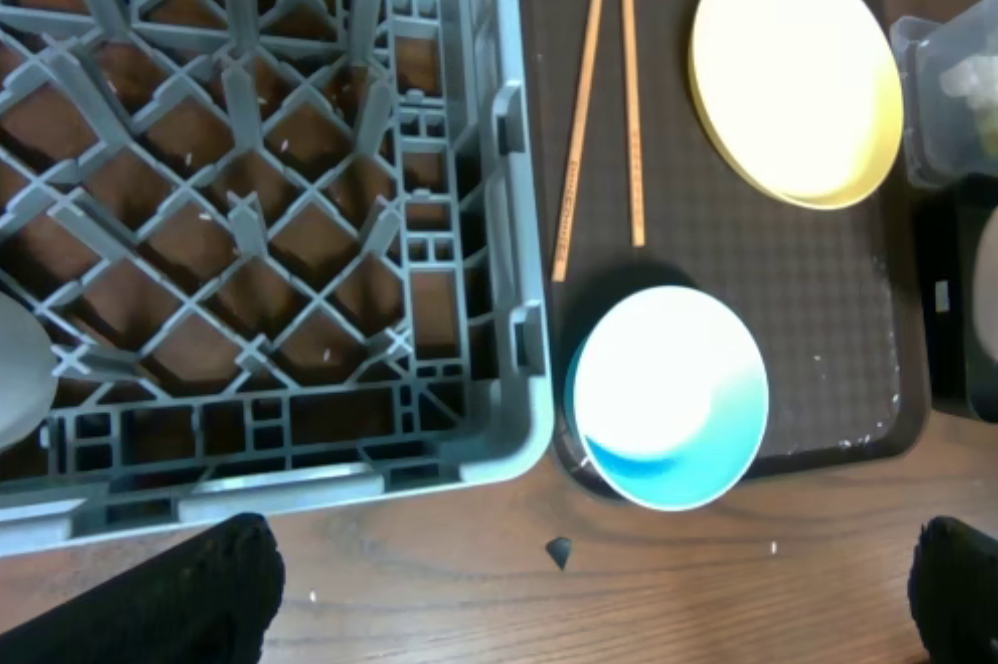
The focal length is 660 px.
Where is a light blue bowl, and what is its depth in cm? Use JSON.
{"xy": [669, 385], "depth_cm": 39.8}
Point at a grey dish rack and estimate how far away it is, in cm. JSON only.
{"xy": [153, 453], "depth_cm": 28.5}
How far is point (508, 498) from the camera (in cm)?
36.0
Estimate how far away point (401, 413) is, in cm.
32.8
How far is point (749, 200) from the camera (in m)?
0.444
